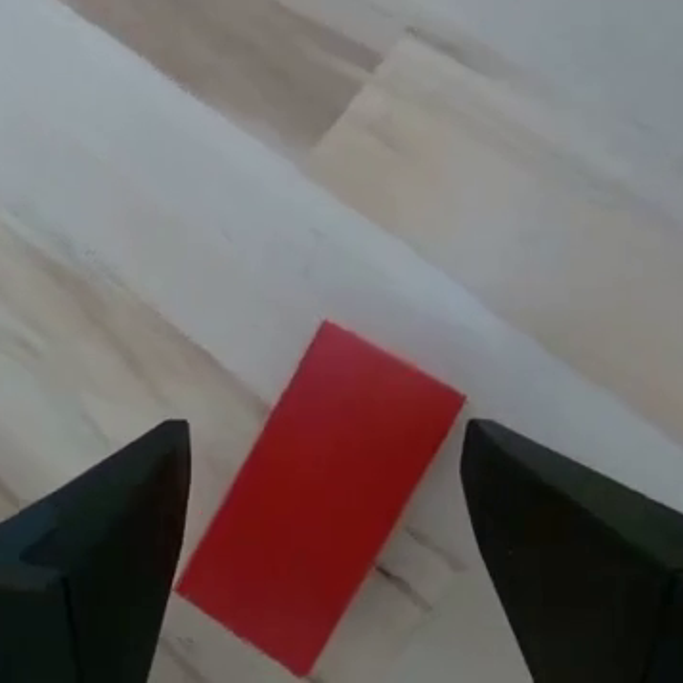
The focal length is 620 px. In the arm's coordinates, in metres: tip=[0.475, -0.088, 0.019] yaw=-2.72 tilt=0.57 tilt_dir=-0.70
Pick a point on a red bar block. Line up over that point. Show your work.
Red bar block: pixel (320, 496)
Spot straight below the gripper: (337, 447)
Error right in the image ~ -0.004 m
Error up in the image ~ -0.008 m
Image right, in the arm's axes = (cos(yaw), sin(yaw)) = (cos(-2.72), sin(-2.72)) = (-0.912, -0.409)
Image up, in the arm's axes = (-sin(yaw), cos(yaw)) = (0.409, -0.912)
Move = error right * image right + error up * image up = -0.004 * (-0.912, -0.409) + (-0.008) * (0.409, -0.912) = (0.000, 0.009) m
Goal = tip + move = (0.475, -0.088) + (0.000, 0.009) = (0.475, -0.079) m
Length of the move = sqrt(0.000**2 + 0.009**2) = 0.009 m
Lined up before moving (within 0.02 m)? 0.009 < 0.02, so yes
